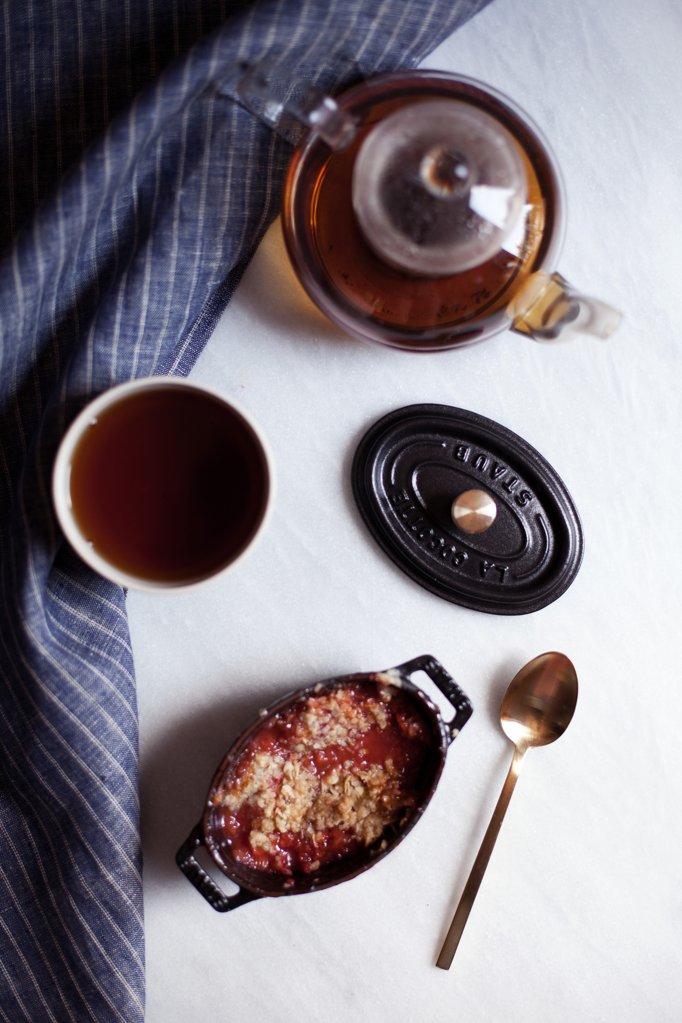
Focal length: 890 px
camera depth of the teapot lid at (439, 187) (millimetres)	333
the brass spoon longest visible dimension (millimetres)	155
depth order the black cast iron lid at (426, 495) vs the glass teapot - farther	black cast iron lid
the glass teapot overall length (millimetres)	180
the teapot lid at (439, 187) breadth (millimetres)	67
larger by longest dimension, the black oval cocotte dish at (348, 863) vs the black cast iron lid at (426, 495)	black oval cocotte dish
